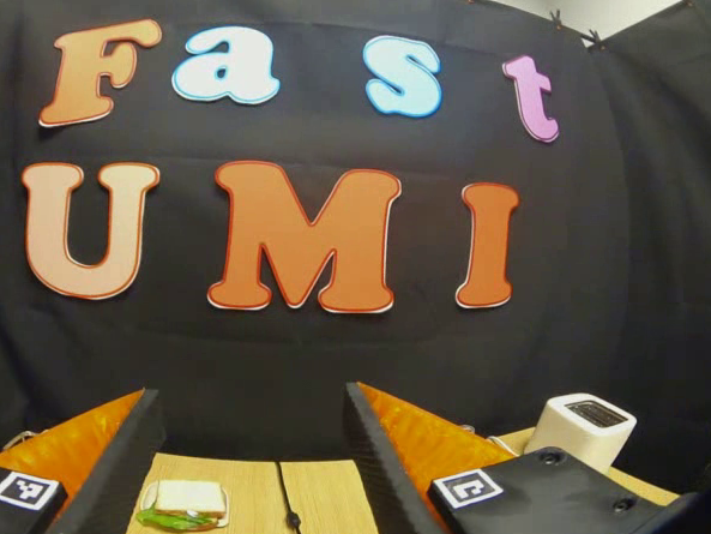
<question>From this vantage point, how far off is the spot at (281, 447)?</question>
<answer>71.3 cm</answer>
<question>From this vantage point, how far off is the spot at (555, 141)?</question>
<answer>85.0 cm</answer>
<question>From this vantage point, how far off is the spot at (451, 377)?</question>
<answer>76.7 cm</answer>
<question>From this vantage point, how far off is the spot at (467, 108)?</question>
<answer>79.5 cm</answer>
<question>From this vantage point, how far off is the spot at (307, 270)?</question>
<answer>69.9 cm</answer>
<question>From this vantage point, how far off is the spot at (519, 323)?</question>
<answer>79.0 cm</answer>
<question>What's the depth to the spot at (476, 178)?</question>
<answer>78.2 cm</answer>
